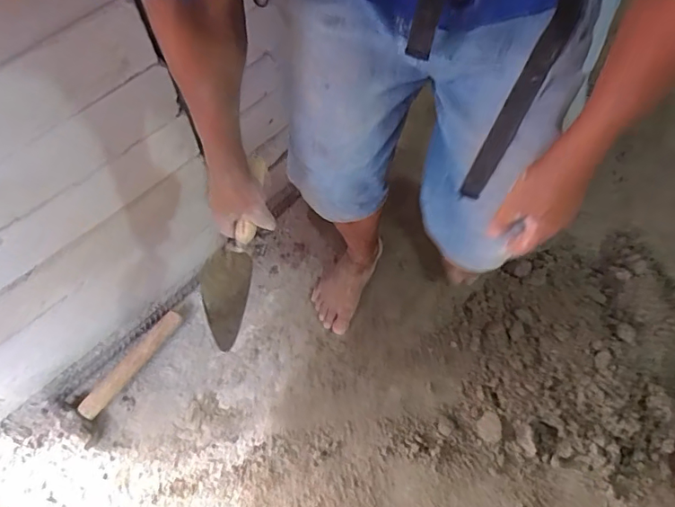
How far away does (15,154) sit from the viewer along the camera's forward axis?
25.95 inches

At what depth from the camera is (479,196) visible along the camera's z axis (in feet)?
2.030

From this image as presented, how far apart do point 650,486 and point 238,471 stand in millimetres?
744

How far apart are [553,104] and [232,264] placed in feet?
1.583

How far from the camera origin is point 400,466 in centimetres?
94.2

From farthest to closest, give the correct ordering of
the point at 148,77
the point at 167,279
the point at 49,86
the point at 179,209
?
the point at 167,279, the point at 179,209, the point at 148,77, the point at 49,86

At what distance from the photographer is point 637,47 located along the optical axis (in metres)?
0.441

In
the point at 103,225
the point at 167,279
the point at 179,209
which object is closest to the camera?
the point at 103,225

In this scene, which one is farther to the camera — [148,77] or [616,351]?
[616,351]

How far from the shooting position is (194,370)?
101.9 centimetres

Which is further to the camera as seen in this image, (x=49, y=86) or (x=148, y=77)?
(x=148, y=77)

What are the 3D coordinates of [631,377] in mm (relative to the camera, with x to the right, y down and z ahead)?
(543, 228, 949)

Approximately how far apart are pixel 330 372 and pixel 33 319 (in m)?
0.538

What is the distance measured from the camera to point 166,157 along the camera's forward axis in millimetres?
847

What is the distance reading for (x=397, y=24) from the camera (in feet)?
1.726

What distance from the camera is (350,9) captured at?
0.533 meters

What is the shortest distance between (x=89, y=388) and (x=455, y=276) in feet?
2.491

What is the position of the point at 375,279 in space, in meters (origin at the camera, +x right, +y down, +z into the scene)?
(0.082, 0.055, 1.105)

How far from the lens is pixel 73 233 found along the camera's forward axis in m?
0.797

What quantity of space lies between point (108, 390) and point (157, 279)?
0.230m

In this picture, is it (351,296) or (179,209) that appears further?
(351,296)

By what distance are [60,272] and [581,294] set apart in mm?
974

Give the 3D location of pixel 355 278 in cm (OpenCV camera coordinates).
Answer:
(3.6, 5.1, 106.6)
